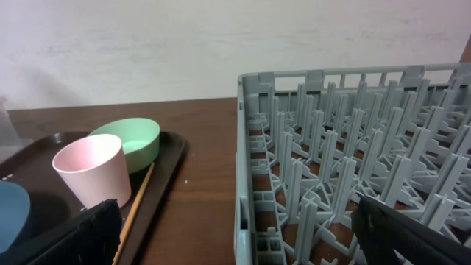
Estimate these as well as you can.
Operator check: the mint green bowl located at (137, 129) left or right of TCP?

Left.

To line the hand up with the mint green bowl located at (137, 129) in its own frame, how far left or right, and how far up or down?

Left: 17.6 cm; down: 10.6 cm.

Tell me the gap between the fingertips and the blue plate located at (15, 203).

34.1 cm.

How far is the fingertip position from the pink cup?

21.9 cm.

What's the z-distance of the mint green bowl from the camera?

43.4 cm.

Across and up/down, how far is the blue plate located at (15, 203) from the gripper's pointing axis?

Left: 27.2 cm; down: 13.3 cm.

